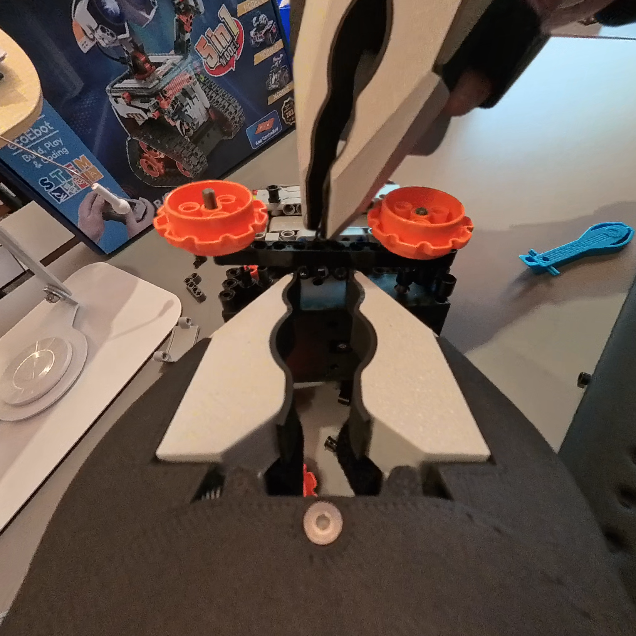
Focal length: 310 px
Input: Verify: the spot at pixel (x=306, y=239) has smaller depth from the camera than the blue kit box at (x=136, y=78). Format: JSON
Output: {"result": true}
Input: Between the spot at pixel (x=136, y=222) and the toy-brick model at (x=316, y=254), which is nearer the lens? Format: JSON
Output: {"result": "toy-brick model at (x=316, y=254)"}
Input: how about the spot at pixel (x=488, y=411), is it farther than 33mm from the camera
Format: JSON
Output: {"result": true}
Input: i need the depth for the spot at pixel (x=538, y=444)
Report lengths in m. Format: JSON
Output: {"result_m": 0.064}
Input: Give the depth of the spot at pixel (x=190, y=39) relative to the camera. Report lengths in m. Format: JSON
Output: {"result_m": 0.297}
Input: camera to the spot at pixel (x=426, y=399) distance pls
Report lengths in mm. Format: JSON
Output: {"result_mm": 74}
